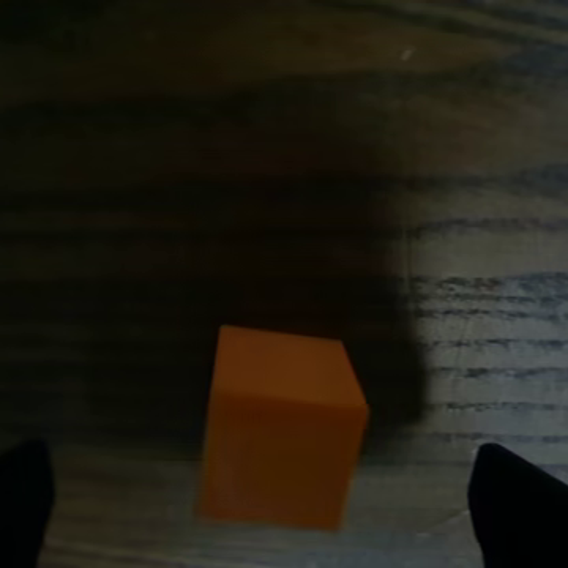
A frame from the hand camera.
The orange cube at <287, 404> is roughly 1.0 in across.
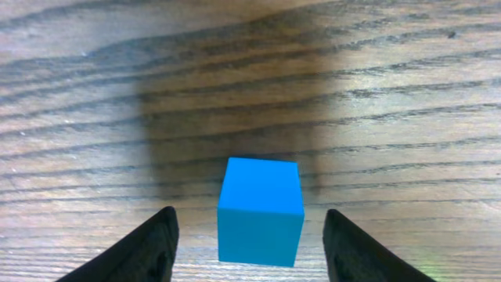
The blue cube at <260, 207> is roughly 1.0 in across.
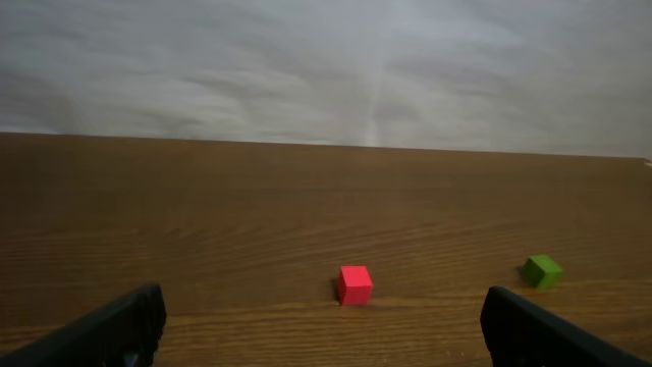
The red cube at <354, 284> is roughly 1.3 in across.
